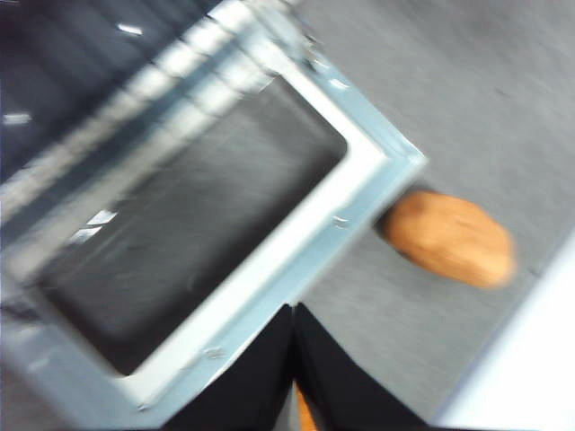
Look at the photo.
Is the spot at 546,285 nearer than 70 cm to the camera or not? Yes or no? Yes
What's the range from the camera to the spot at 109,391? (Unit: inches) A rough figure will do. The spot at 109,391 sits about 10 in away.
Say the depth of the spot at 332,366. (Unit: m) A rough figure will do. The camera is 0.08 m from the spot at 332,366.
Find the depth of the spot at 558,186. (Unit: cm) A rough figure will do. It's 37 cm away.
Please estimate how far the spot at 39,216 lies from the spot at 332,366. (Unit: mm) It comes to 280 mm.
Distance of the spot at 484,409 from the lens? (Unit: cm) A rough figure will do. 32 cm.
